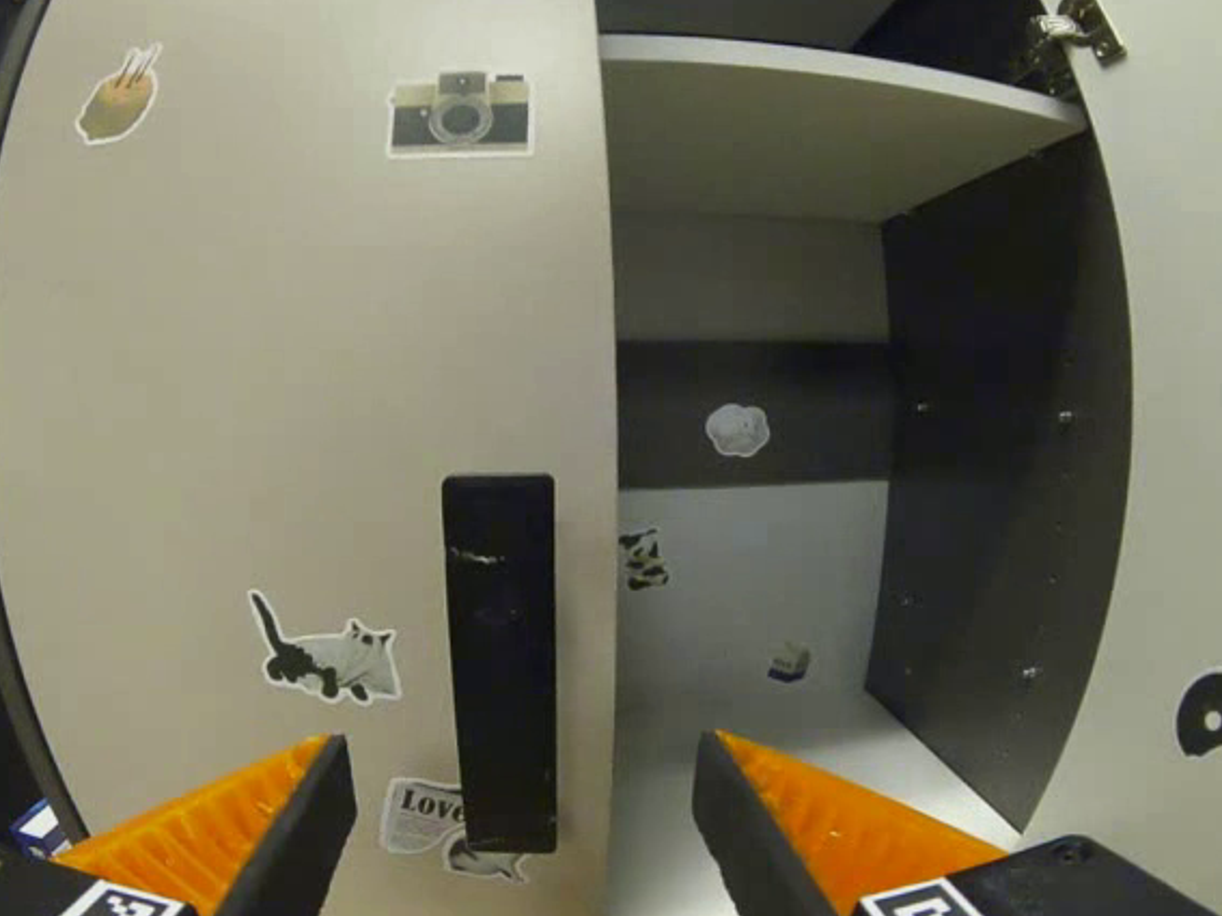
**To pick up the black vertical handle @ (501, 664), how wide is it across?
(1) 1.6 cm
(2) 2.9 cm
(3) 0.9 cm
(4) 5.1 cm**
2

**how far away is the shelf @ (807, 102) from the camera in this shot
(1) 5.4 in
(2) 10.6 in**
2

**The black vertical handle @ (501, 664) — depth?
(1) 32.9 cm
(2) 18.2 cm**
2

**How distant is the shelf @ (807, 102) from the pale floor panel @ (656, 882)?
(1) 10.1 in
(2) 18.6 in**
2

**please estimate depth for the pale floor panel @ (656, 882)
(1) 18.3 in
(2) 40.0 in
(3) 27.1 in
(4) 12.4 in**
4

